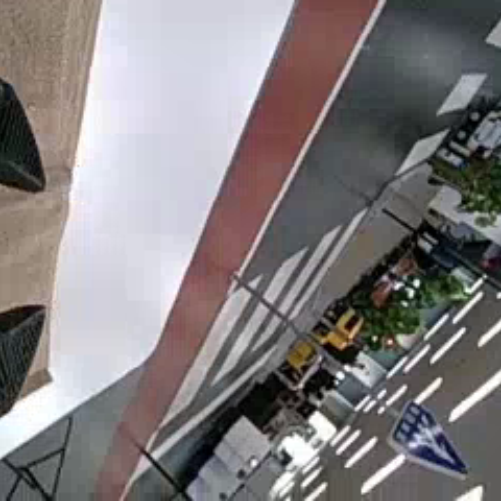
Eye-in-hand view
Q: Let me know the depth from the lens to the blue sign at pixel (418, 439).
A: Approximately 109.0 inches
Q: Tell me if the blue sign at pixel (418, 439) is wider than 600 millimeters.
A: No
